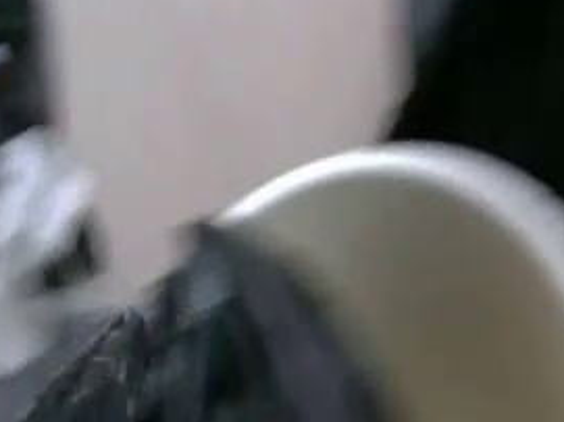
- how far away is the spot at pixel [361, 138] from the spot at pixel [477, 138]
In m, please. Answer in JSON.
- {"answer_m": 0.158}
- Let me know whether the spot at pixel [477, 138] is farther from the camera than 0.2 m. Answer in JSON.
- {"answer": true}
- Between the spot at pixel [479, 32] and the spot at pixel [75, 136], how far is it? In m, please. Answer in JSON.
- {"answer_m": 0.561}
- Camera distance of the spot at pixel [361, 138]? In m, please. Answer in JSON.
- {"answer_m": 0.529}
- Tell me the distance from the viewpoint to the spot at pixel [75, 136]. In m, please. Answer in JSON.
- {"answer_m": 0.810}
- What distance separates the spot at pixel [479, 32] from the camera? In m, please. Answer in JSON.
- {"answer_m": 0.364}
